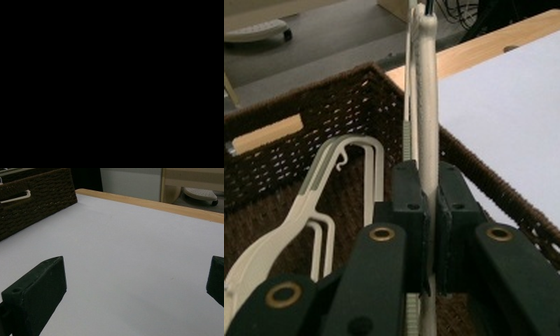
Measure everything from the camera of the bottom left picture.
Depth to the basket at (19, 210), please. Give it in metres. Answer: The depth is 0.428 metres.
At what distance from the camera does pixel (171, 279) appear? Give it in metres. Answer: Roughly 0.251 metres.
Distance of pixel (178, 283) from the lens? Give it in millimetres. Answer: About 244 millimetres from the camera.
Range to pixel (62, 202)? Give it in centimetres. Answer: Its depth is about 51.7 centimetres.
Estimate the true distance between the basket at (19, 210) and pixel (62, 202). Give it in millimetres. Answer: Close to 135 millimetres.
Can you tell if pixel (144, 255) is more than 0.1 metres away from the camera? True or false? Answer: true
